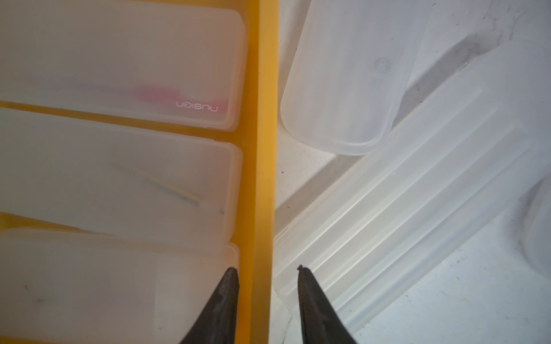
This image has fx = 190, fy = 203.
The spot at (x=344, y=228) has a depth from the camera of 14 centimetres.
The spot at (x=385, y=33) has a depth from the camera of 14 centimetres.
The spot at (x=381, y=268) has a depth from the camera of 14 centimetres.
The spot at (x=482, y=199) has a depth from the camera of 13 centimetres.
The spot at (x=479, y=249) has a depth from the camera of 14 centimetres.
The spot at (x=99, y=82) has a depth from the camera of 13 centimetres.
